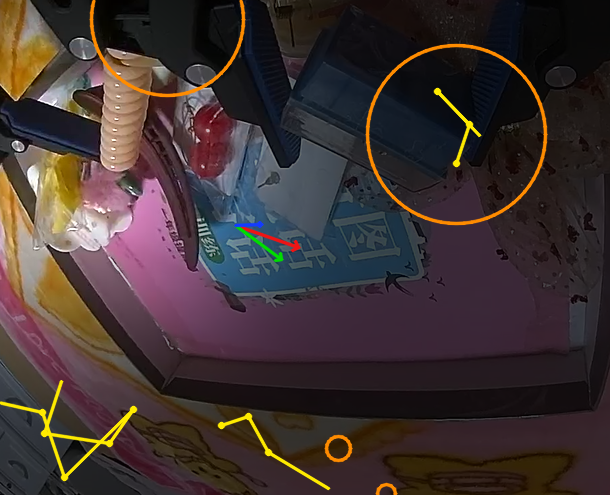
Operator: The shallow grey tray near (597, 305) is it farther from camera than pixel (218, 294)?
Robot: no
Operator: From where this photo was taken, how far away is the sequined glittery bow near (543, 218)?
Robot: 11 cm
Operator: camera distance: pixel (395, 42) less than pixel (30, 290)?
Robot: yes
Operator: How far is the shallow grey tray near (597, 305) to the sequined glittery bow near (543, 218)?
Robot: 7 cm
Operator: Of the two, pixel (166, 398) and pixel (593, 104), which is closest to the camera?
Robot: pixel (593, 104)
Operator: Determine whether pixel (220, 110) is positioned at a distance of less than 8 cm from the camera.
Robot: no
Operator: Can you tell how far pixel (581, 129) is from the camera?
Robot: 9 cm
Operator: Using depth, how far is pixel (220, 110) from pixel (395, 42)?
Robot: 8 cm
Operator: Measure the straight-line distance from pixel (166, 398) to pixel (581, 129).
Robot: 43 cm
